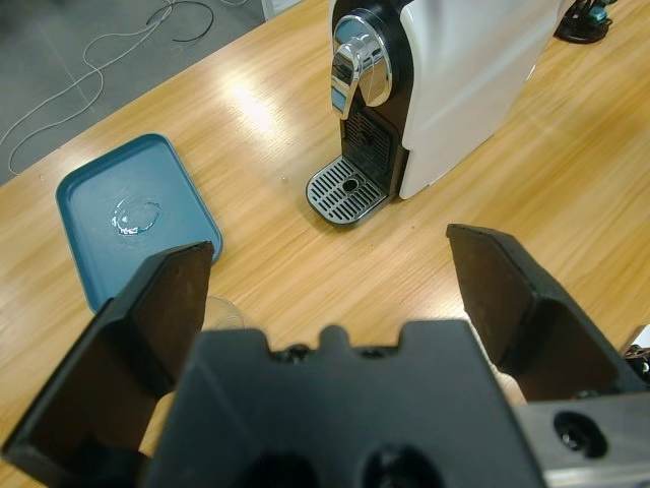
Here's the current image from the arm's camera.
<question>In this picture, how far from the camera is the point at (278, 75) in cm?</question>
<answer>47.2 cm</answer>
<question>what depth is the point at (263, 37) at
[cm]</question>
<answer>50.5 cm</answer>
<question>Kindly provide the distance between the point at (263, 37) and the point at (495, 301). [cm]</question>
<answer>59.5 cm</answer>
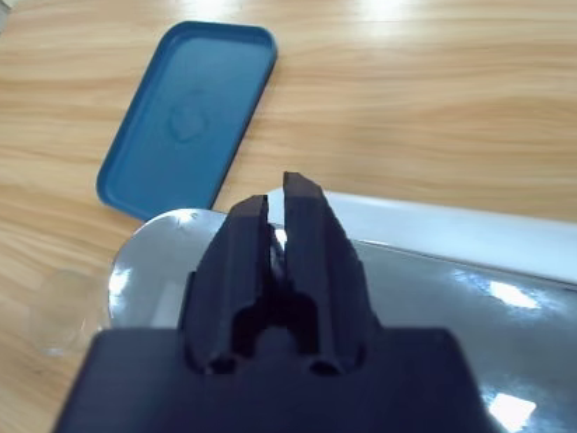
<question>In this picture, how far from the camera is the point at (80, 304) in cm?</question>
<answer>42.9 cm</answer>
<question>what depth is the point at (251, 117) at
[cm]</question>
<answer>40.8 cm</answer>
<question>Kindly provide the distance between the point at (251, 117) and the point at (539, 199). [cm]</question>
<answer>25.3 cm</answer>
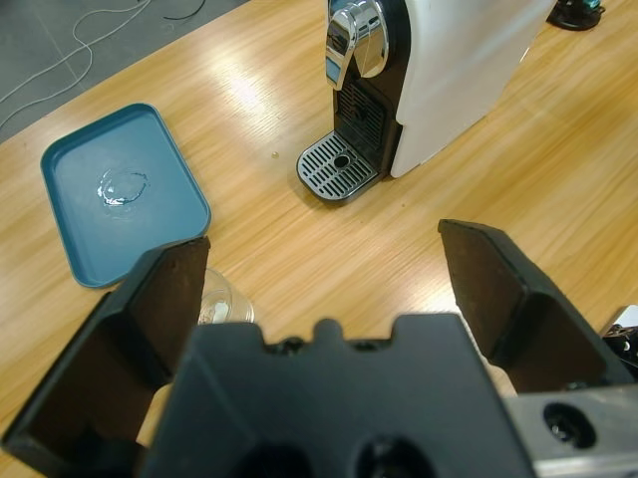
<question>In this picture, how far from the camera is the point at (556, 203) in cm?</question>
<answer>35.6 cm</answer>
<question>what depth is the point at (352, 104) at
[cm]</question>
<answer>30.3 cm</answer>
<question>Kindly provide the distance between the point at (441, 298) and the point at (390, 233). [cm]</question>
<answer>9.3 cm</answer>
